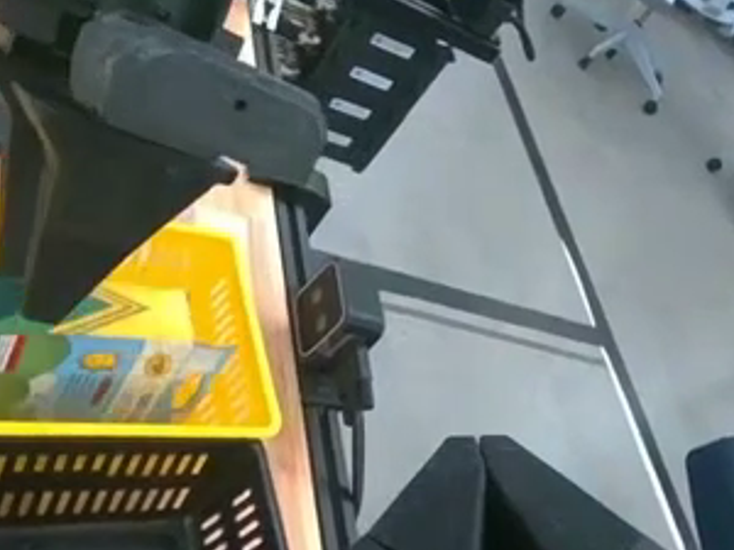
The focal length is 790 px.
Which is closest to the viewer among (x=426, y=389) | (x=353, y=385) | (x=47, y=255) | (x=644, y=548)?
(x=644, y=548)

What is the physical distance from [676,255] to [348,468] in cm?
268.2

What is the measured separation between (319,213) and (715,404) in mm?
2130

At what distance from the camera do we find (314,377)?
428mm

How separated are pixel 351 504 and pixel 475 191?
2.06 m

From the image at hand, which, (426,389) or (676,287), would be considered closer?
(426,389)

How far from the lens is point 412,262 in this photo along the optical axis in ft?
6.62

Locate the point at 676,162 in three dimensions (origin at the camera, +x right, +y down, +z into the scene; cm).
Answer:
(135.7, -49.1, 343.7)

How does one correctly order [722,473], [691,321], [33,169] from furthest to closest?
[691,321]
[722,473]
[33,169]

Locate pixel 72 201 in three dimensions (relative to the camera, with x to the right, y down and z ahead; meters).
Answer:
(-0.085, -0.021, 0.236)

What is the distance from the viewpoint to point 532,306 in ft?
7.10

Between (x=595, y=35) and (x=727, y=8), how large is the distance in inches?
25.62

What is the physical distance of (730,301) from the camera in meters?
2.83

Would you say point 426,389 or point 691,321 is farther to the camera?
point 691,321

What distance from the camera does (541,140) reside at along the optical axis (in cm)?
285.5

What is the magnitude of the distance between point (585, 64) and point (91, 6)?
3.64 m

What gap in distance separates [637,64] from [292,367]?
3.78m

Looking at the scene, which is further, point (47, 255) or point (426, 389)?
point (426, 389)

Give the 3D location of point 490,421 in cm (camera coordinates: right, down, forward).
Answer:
(28.2, 33.5, 177.5)

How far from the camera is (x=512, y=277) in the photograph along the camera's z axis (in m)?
2.20

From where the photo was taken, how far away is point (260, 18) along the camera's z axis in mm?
654

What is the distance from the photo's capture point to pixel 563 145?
9.596 feet

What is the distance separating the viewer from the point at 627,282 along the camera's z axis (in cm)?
251.5
